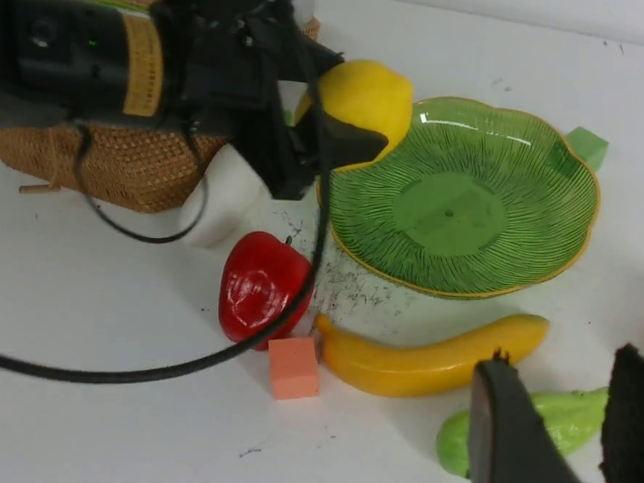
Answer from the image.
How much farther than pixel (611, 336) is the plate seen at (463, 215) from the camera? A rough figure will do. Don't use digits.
nine centimetres
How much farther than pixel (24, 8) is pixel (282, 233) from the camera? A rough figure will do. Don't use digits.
thirty-five centimetres
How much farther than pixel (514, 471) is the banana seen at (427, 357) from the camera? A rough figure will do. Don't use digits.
forty-two centimetres
